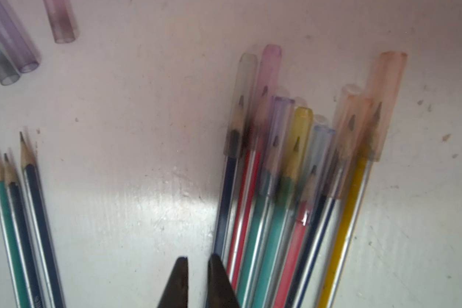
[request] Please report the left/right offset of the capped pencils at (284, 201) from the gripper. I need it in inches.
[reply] right: 1.7
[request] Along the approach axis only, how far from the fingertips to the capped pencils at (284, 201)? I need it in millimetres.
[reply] 40
